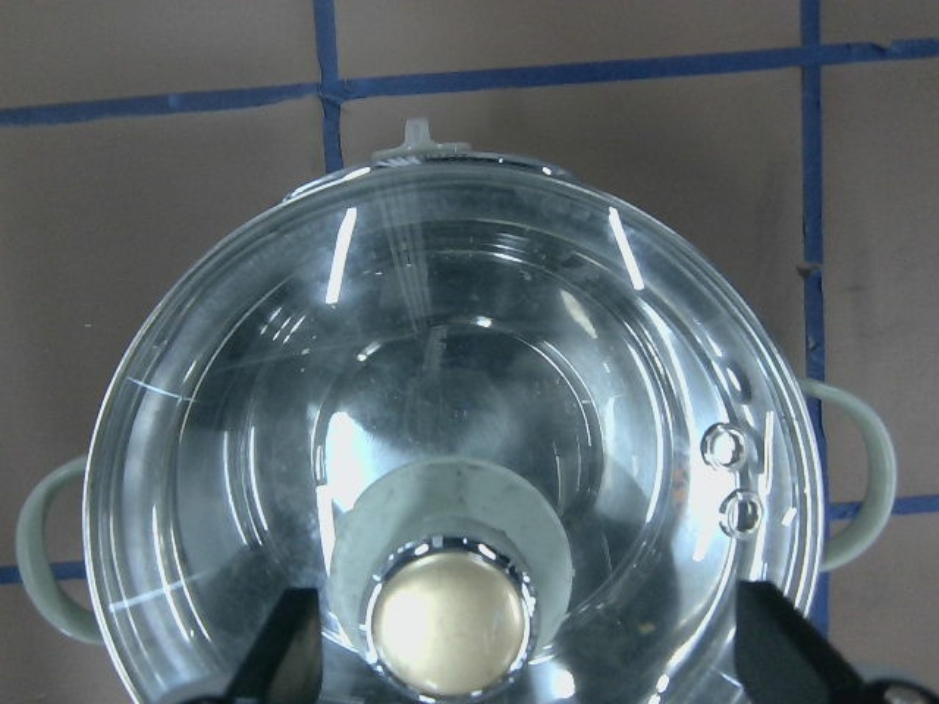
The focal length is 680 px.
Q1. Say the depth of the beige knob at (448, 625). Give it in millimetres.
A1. Approx. 165 millimetres.

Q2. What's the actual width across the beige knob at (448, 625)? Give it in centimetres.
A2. Approx. 3.7 centimetres.

